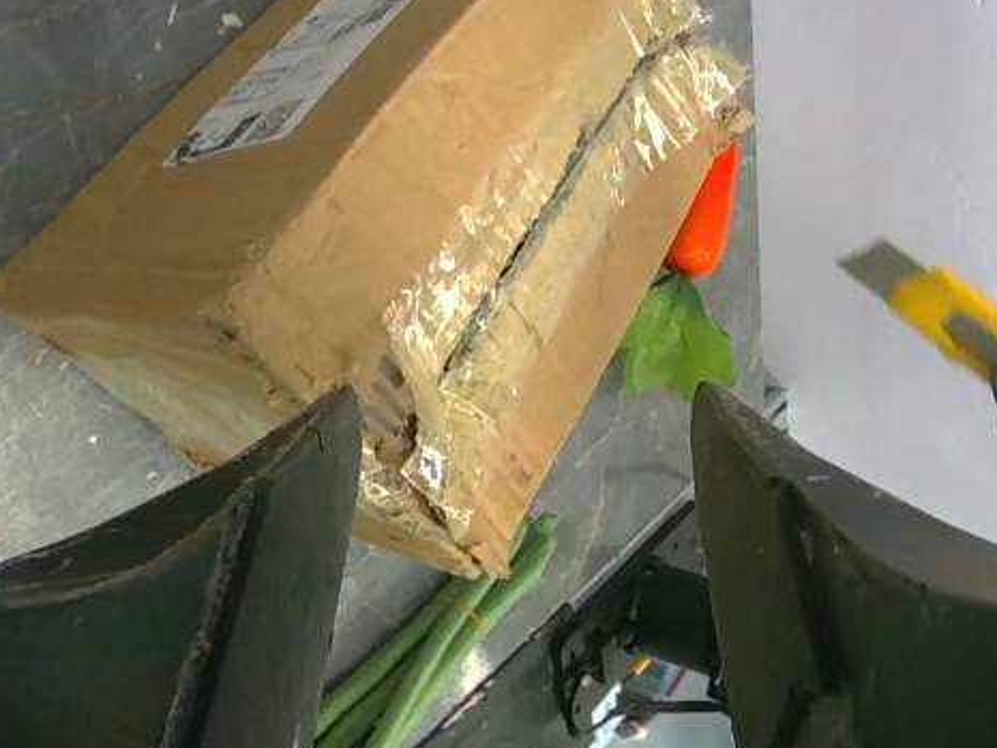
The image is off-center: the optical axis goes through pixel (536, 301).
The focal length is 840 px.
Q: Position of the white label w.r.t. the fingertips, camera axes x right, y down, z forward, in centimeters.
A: (-7.4, -7.4, 8.6)
